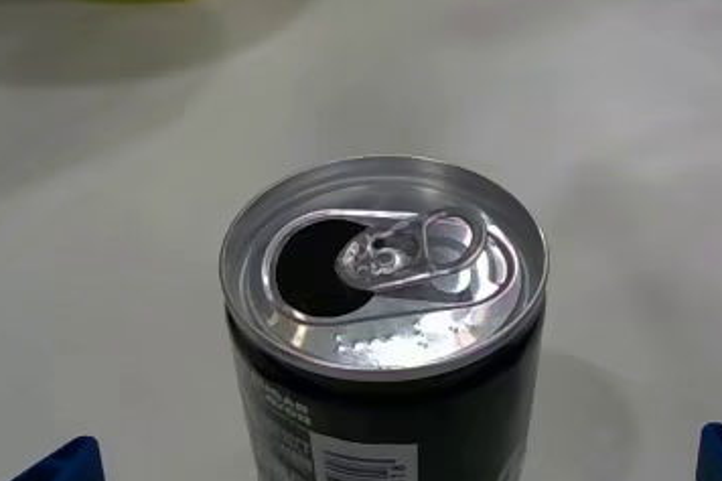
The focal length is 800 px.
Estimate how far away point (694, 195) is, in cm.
31.2
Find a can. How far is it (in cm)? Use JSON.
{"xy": [386, 358], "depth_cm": 11.4}
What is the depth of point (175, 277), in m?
0.28
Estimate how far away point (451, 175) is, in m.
0.14
